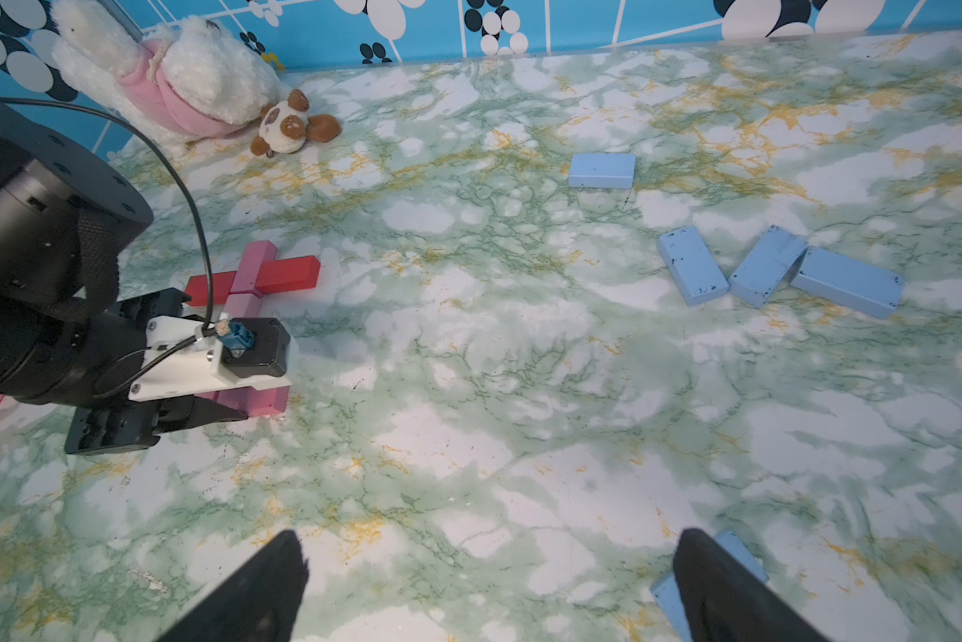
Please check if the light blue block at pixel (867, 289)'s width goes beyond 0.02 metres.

yes

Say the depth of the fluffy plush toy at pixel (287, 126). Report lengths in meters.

The fluffy plush toy at pixel (287, 126) lies at roughly 0.474 metres from the camera.

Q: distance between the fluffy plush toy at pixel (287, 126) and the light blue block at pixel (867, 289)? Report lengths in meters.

From the fluffy plush toy at pixel (287, 126) to the light blue block at pixel (867, 289) it is 0.588 metres.

